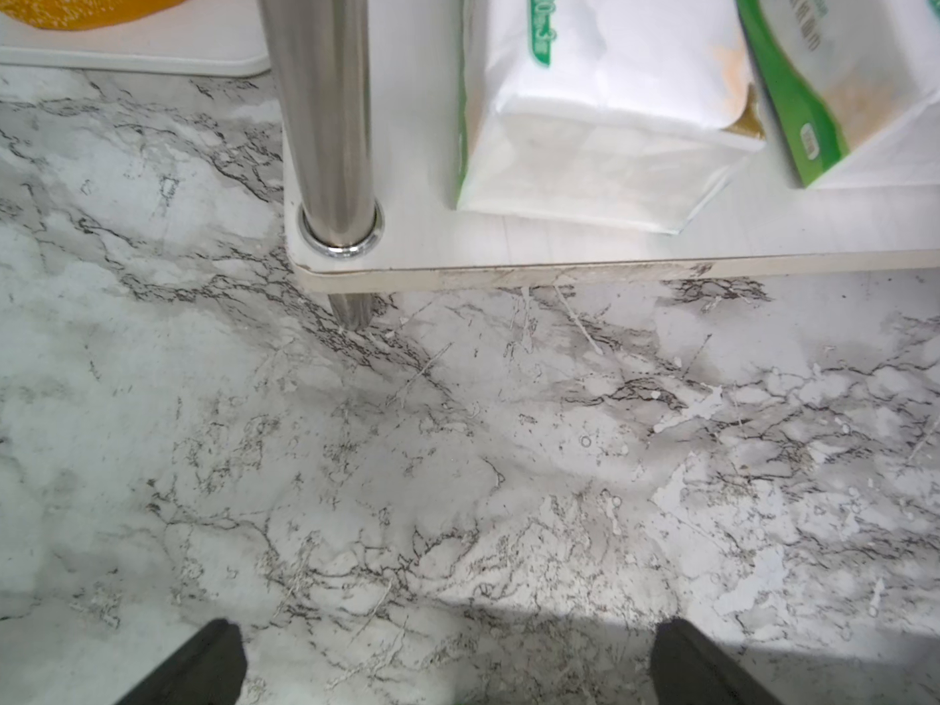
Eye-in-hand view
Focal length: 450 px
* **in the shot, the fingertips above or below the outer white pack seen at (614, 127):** below
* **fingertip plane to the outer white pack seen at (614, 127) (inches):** 3
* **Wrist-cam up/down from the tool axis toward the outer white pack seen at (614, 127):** up
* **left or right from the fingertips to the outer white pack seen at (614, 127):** right
